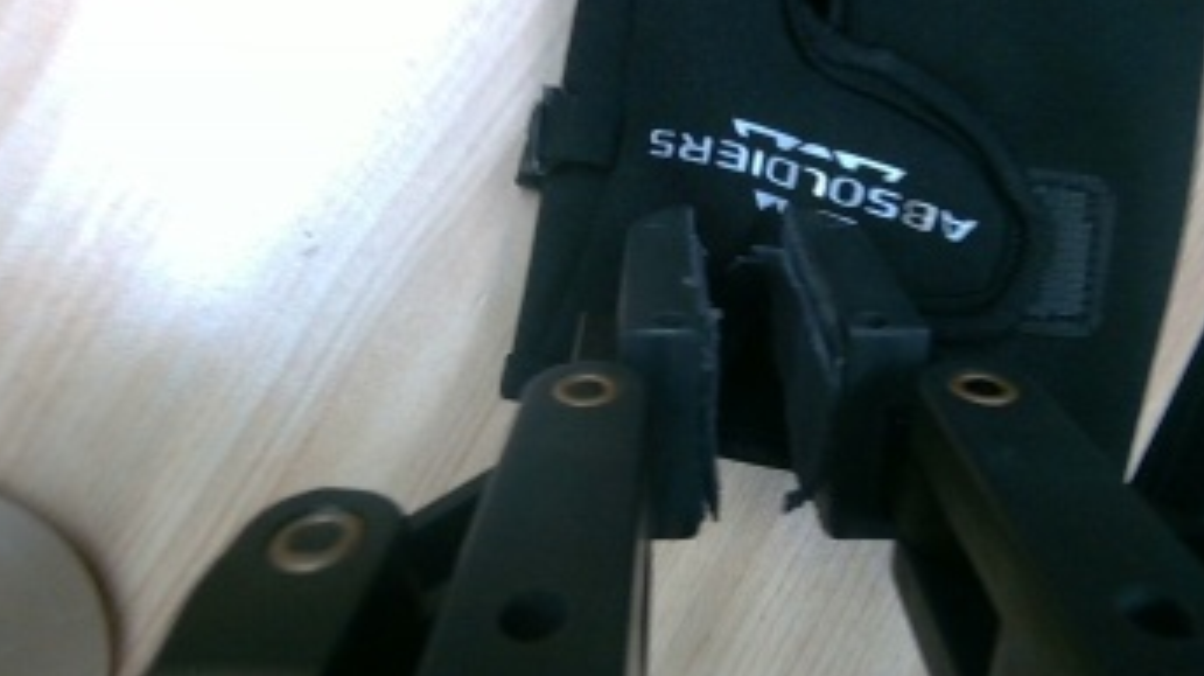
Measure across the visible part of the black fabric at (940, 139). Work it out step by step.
Actual span ≈ 10.1 cm
Edge pixels: (556, 95), (1189, 169)
Span in pixels = sqrt((1189 - 556)^2 + (169 - 95)^2) = 637 px
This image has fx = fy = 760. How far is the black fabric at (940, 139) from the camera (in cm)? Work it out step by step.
Distance from the camera = focal length * actual span / span in pixels = 760 * 10.1 / 637 = 12.1 cm
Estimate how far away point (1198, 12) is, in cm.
11.9
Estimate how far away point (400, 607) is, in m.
0.061
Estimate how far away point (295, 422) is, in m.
0.128
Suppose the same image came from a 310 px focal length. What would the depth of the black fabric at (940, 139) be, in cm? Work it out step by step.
Distance from the camera = focal length * actual span / span in pixels = 310 * 10.1 / 637 = 4.9 cm
